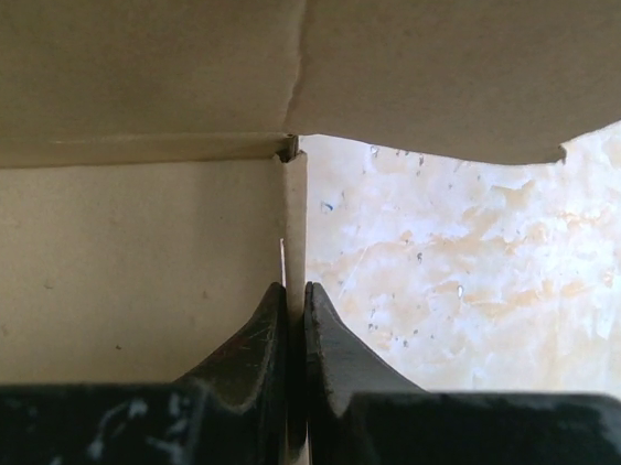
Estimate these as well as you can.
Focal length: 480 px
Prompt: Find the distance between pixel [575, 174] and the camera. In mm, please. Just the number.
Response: 264

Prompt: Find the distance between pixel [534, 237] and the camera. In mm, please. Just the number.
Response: 256

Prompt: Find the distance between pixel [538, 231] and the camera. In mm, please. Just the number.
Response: 257

